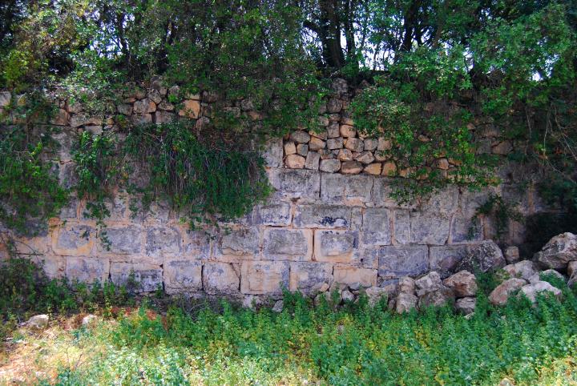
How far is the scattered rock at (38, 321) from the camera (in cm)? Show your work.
Edge pixels: (26, 321), (48, 321)
Actual span ≈ 21.2 cm
Span in pixels = 48 - 26 = 22 px
Focal length ≈ 490 px
Depth = focal length · actual span / span in pixels = 490 · 21.2 / 22 = 472.2 cm
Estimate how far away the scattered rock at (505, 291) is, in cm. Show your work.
Edge pixels: (492, 304), (520, 278)
Actual span ≈ 38.8 cm
Span in pixels = √((520 - 492)² + (304 - 278)²) = 38 px
Depth = focal length · actual span / span in pixels = 490 · 38.8 / 38 = 500.3 cm
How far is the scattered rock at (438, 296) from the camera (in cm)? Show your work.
Edge pixels: (418, 301), (453, 293)
Actual span ≈ 39.1 cm
Span in pixels = √((453 - 418)² + (301 - 293)²) = 36 px
Depth = focal length · actual span / span in pixels = 490 · 39.1 / 36 = 532.2 cm
